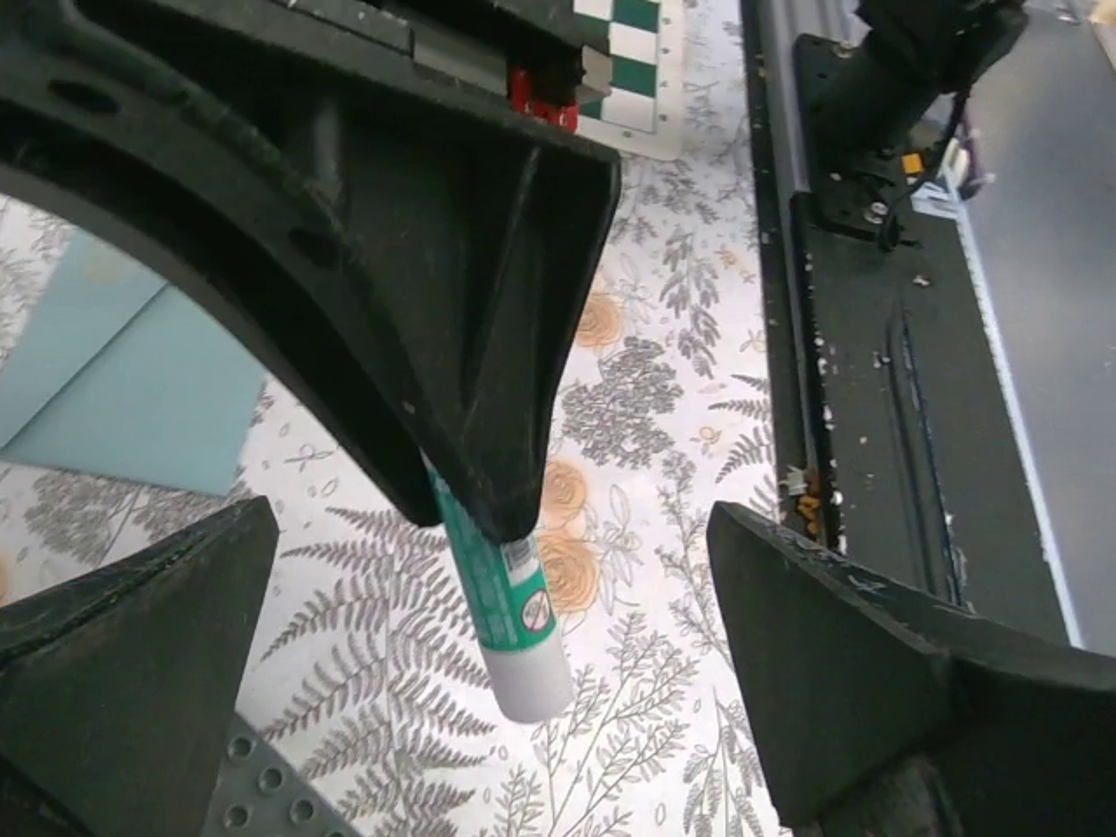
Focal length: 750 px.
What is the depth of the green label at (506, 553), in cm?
16.9
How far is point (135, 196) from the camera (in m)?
0.123
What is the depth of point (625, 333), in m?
0.414
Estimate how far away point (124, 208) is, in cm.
12.2
